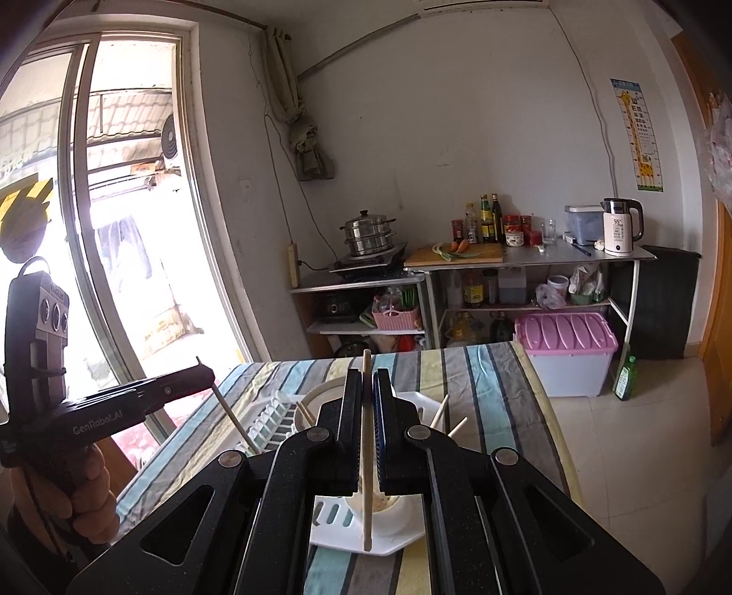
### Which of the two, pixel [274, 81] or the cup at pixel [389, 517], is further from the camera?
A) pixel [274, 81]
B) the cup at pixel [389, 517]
A)

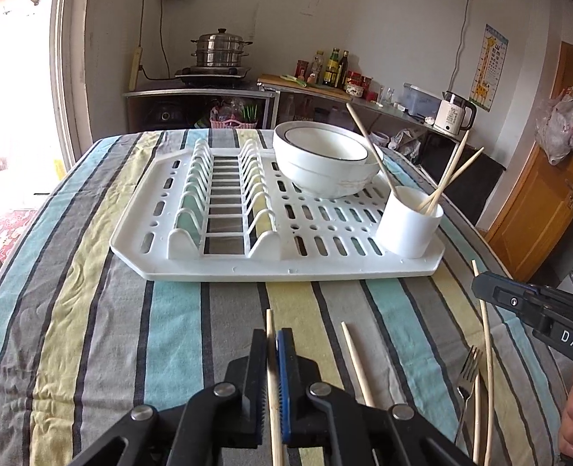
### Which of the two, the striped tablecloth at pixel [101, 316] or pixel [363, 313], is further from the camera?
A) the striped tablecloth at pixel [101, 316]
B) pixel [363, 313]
B)

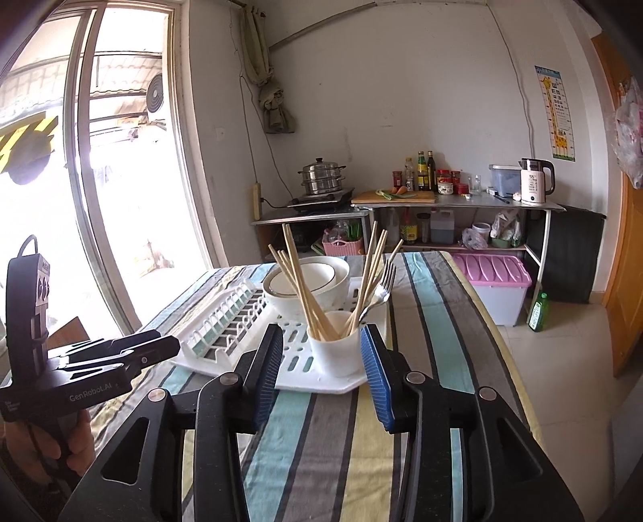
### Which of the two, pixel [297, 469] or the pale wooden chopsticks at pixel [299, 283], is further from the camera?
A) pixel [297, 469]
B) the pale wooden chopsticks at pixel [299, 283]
B)

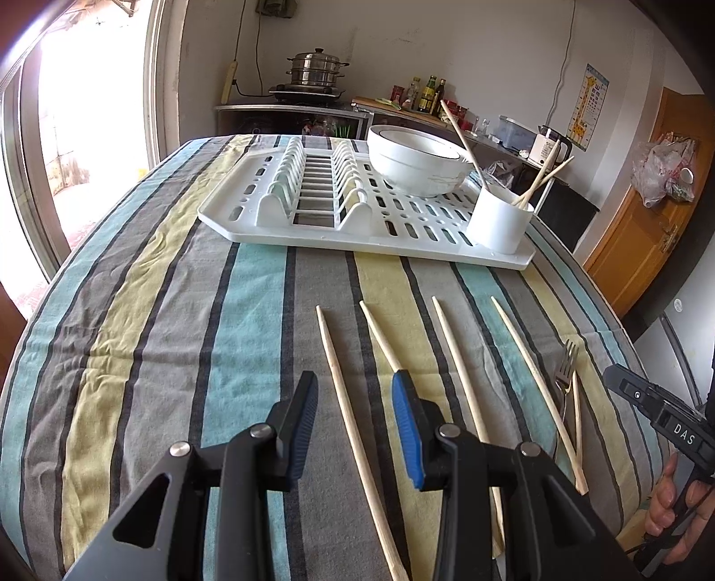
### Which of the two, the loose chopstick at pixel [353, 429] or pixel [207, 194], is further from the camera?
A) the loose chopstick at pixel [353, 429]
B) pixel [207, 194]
B)

